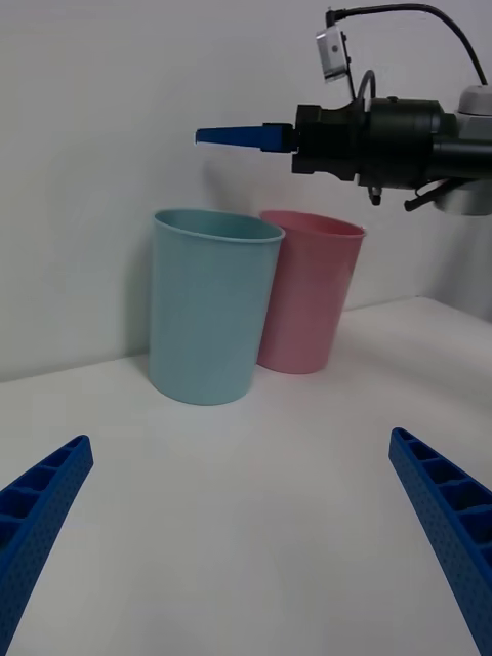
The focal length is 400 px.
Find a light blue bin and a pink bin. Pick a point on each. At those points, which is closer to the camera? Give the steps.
Light blue bin: pixel (210, 290), depth ≈ 43.5 cm
Pink bin: pixel (315, 268), depth ≈ 52.4 cm
Compare the depths: 43.5 < 52.4
Closer to the camera: light blue bin
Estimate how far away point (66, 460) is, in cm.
12.8
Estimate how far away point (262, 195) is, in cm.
62.6
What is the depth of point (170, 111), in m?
0.498
